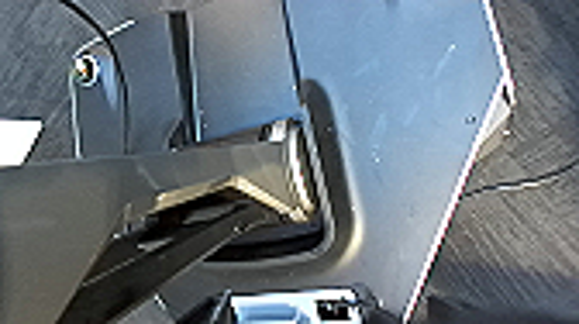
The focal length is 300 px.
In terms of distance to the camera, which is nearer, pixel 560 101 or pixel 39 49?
pixel 560 101

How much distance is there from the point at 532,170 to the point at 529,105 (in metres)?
0.127

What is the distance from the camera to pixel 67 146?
909 mm

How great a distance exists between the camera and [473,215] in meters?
0.581

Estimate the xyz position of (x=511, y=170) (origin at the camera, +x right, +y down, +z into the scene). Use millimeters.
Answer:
(438, 11, 567)

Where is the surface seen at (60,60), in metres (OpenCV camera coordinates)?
(-0.655, -0.310, 0.886)

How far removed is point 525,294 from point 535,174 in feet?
0.752

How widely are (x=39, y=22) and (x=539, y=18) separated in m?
1.267

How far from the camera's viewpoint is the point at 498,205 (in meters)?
0.568

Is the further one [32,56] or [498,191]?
[32,56]

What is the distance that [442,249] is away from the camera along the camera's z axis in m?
0.603

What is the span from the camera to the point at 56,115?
90.8 cm

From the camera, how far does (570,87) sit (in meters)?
0.558

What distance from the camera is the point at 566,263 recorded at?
1.770 ft

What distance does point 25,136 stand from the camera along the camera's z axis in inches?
35.89

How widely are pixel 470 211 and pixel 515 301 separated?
0.615 ft

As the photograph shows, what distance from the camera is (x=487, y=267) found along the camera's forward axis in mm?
580

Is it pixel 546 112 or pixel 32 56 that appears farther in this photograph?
pixel 32 56

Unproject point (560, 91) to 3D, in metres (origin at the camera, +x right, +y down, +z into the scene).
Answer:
(0.526, -0.139, 0.563)

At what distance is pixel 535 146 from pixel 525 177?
6.2cm

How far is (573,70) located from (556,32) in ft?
0.257
